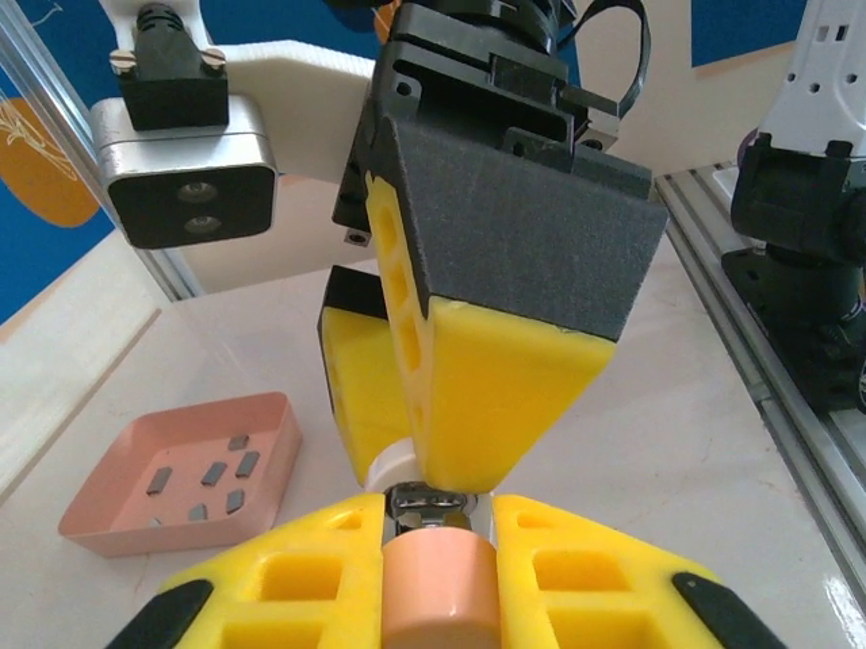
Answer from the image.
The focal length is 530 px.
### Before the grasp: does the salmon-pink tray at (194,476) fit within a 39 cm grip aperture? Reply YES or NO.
YES

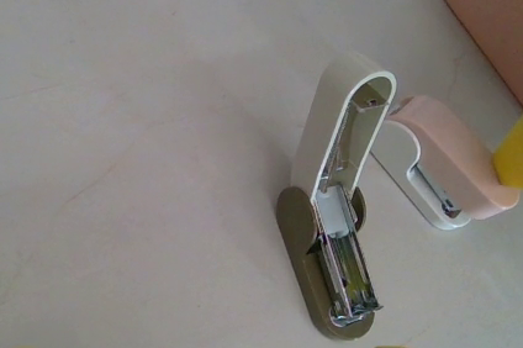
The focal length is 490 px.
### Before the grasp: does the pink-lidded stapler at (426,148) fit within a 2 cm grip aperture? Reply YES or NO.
NO

